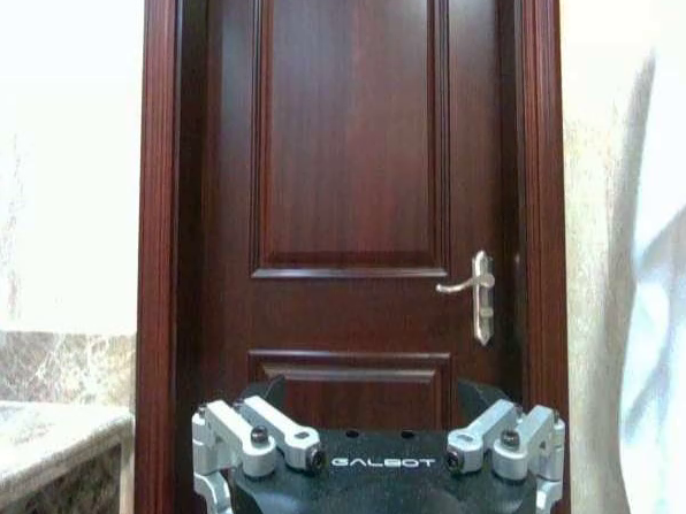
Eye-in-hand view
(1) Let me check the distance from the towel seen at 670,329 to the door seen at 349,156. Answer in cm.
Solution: 65.7 centimetres.
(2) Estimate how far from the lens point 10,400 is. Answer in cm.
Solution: 78.8 centimetres.
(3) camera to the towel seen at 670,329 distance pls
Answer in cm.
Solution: 64.3 centimetres.
